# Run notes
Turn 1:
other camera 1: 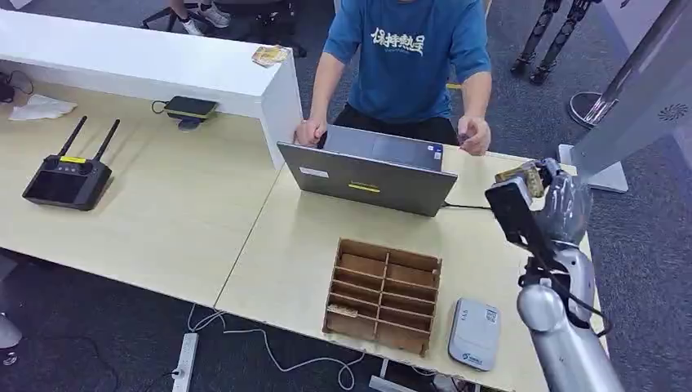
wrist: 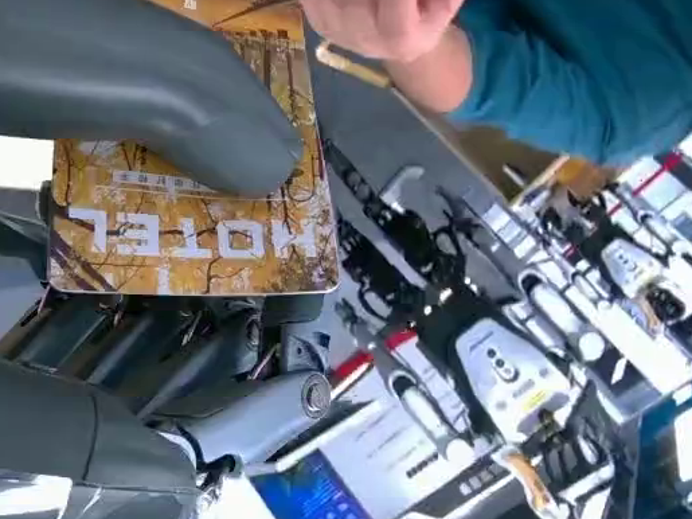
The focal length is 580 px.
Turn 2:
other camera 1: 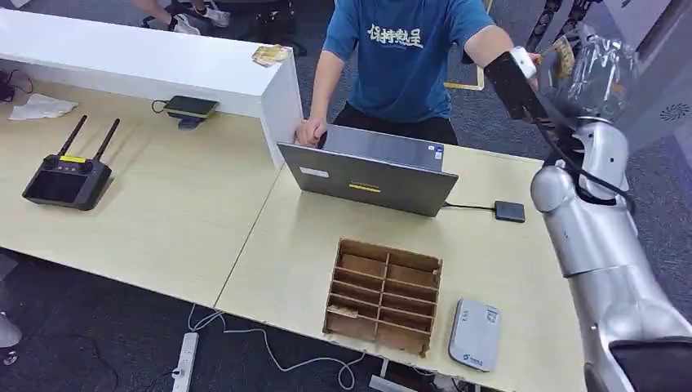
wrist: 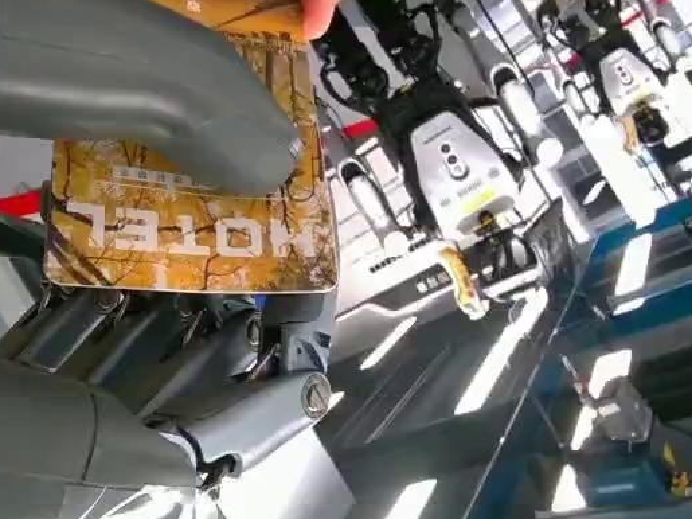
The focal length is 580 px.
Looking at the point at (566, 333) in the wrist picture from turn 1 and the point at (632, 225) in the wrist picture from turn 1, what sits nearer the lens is the point at (566, 333) in the wrist picture from turn 1.
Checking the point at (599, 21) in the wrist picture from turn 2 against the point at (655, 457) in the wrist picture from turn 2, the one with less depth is the point at (655, 457) in the wrist picture from turn 2.
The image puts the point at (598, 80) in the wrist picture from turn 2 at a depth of 3.7 m.
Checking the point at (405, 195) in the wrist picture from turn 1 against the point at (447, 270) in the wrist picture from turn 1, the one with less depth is the point at (447, 270) in the wrist picture from turn 1.
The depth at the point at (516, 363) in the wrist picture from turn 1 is 2.0 m.
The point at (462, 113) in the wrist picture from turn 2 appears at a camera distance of 2.0 m.
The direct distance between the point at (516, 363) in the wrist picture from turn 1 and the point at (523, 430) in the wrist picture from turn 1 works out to 0.2 m.
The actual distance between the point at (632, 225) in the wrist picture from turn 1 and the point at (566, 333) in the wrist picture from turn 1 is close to 2.2 m.
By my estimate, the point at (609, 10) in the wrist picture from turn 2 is 3.6 m from the camera.
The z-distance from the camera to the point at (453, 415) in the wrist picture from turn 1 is 2.0 m.
